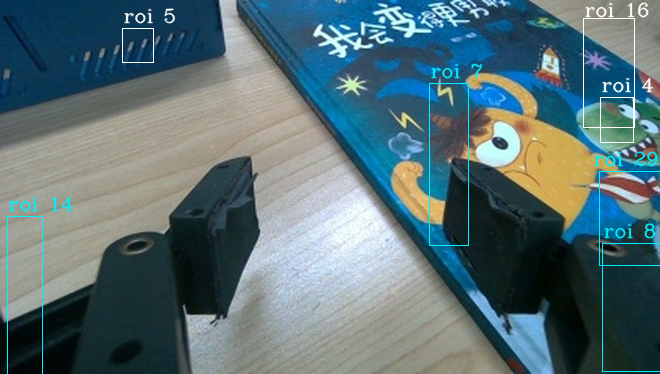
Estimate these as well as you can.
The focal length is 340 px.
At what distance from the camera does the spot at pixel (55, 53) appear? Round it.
6 inches
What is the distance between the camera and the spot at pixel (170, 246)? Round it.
3 inches
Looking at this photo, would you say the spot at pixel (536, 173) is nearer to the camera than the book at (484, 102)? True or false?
true
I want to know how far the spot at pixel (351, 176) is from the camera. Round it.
6 inches
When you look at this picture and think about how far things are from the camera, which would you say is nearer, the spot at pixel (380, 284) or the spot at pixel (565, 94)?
the spot at pixel (380, 284)
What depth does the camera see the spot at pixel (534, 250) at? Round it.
3 inches
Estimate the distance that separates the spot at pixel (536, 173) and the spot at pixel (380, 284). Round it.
4 inches
